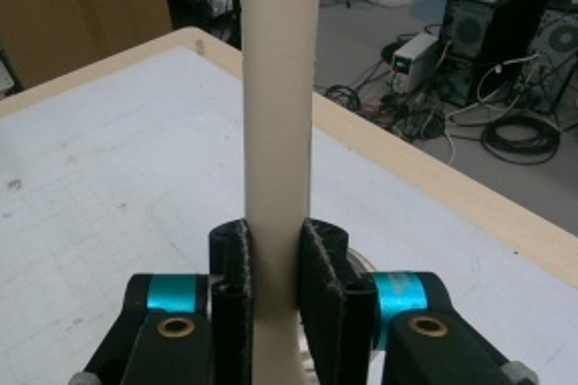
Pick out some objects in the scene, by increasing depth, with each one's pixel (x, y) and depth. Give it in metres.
1. coiled black cable: [542, 142]; 1.379 m
2. coiled black cable: [347, 97]; 1.728 m

